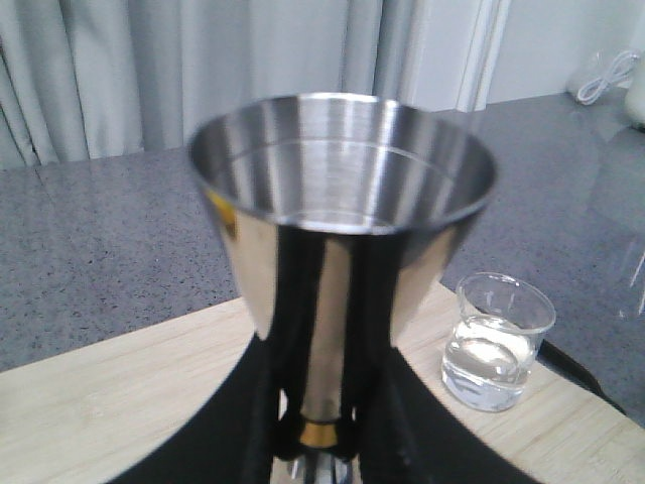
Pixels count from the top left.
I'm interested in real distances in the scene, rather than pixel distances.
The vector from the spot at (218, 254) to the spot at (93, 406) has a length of 17.7 centimeters.
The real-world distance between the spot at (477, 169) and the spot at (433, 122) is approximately 1.6 centimeters.
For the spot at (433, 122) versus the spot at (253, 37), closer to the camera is the spot at (433, 122).
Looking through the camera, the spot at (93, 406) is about 25.2 centimeters away.
